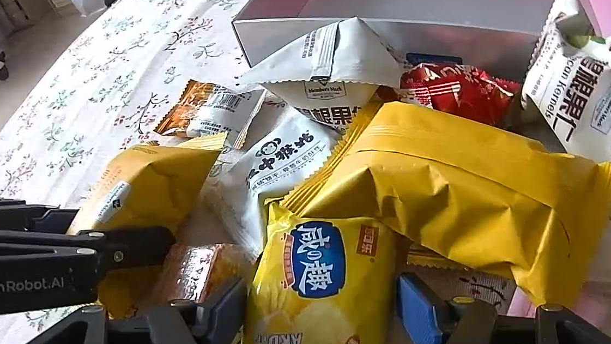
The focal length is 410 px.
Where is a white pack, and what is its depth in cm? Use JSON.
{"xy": [330, 70], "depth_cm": 17.6}
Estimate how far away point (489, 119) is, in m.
0.17
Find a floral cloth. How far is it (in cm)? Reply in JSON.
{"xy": [103, 97], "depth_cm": 33.3}
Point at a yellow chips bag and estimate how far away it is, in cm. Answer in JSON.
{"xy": [321, 289], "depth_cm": 14.8}
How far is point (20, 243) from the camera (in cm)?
11.7
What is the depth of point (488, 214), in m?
0.12
